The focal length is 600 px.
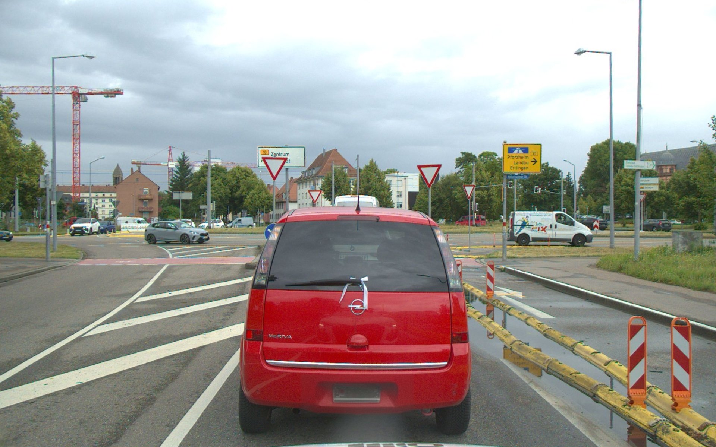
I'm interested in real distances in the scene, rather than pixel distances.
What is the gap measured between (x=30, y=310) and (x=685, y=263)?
54.6 feet

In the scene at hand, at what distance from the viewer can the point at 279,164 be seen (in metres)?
19.0

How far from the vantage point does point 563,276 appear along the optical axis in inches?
632

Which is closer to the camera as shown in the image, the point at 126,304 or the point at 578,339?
the point at 578,339

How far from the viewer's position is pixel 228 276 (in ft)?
54.3

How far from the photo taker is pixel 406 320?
391 cm

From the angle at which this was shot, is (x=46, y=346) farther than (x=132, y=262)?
No

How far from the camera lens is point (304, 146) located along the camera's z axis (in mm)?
23354

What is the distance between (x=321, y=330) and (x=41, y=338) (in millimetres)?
6160

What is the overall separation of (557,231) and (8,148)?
3071 cm

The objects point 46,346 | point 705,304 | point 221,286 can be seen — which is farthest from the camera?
point 221,286

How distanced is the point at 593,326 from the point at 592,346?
2111 mm

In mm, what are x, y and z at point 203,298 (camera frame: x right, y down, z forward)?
(-3229, 1497, 12095)

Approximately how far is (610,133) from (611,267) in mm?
14807

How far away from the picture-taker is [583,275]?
1637 cm

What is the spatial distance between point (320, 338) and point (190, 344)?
415cm

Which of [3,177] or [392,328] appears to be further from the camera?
[3,177]

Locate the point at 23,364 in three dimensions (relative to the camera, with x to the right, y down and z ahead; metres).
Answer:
(-3.69, 1.50, 6.53)

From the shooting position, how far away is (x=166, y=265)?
21.7 metres

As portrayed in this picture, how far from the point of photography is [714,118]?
76.6ft

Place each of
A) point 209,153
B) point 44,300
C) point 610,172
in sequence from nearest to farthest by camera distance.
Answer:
point 44,300 → point 610,172 → point 209,153

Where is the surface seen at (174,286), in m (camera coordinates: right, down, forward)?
(-4.51, 1.52, 14.38)

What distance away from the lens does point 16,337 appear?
830cm
